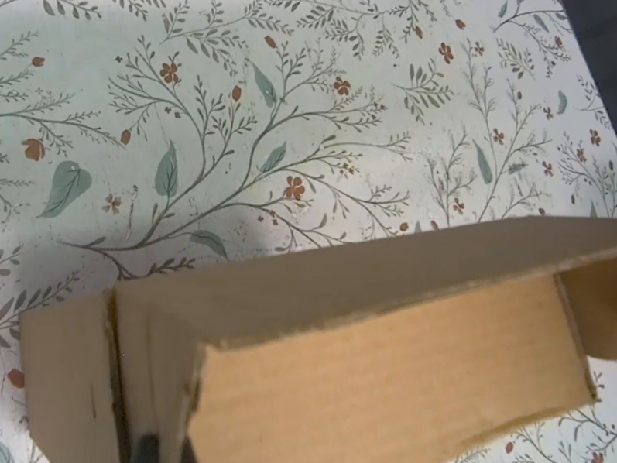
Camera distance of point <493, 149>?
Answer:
~0.49 metres.
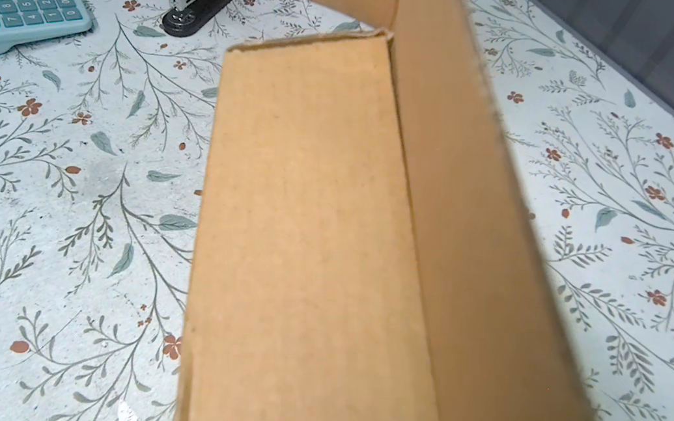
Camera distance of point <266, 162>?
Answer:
~0.11 metres.
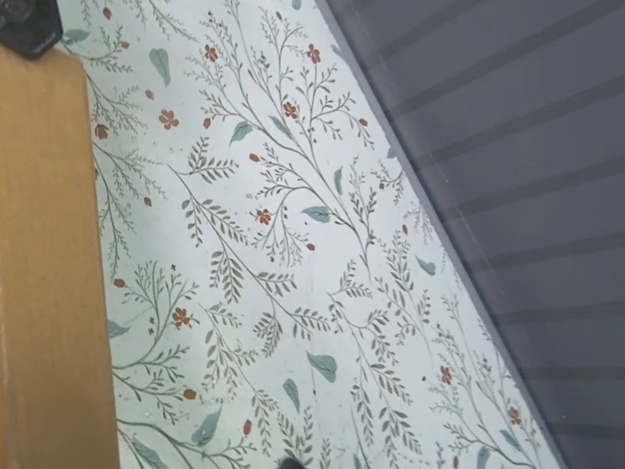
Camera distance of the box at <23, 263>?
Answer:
~0.13 metres.
